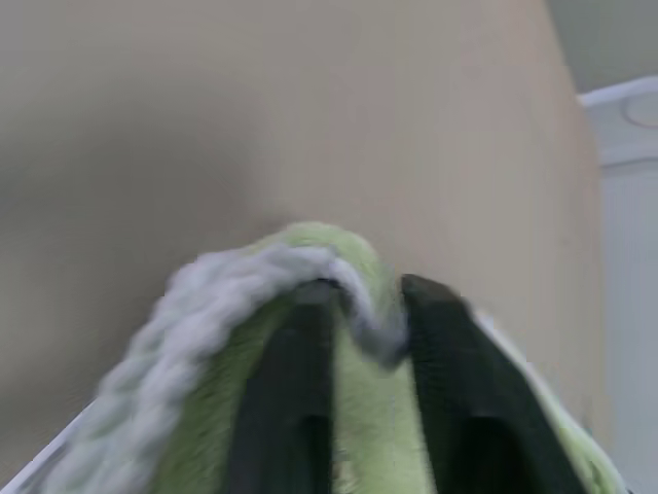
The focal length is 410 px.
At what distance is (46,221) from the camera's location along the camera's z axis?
7.9 cm

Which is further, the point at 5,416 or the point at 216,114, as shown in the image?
the point at 216,114

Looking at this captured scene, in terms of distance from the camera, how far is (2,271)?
7.3 centimetres

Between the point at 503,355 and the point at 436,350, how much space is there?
1.3 cm

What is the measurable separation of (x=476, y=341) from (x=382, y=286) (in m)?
0.03

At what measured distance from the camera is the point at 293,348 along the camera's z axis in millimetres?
70

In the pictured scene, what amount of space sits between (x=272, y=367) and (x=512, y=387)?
0.04 metres

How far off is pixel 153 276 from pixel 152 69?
0.165 ft

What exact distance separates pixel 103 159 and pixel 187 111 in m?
0.03

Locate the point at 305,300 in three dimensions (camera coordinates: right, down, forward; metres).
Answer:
(-0.004, 0.010, 0.078)

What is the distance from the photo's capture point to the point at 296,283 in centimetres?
8.9

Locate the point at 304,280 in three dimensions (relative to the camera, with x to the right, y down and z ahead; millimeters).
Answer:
(-5, 7, 89)

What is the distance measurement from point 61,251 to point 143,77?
0.148ft

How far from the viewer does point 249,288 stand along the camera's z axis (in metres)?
0.09

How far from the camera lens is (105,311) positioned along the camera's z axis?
8.4cm

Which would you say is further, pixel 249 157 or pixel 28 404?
pixel 249 157

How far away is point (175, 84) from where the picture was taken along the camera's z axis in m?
0.10

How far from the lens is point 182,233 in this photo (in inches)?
3.80

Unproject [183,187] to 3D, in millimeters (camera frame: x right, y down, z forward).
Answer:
(-36, -15, 99)

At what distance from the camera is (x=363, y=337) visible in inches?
3.45
